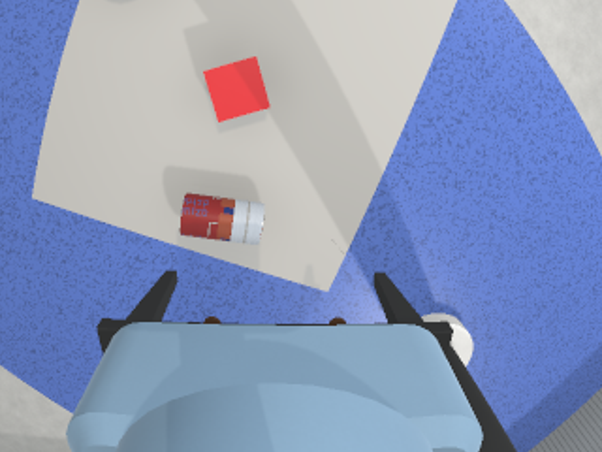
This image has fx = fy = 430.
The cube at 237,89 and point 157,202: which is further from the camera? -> Point 157,202
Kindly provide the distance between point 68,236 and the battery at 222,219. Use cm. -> 14.6 centimetres
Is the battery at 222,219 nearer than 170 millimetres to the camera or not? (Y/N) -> N
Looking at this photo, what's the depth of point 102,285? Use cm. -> 35.3 centimetres
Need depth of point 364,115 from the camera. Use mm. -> 326 millimetres
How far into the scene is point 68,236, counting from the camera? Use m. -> 0.333 metres
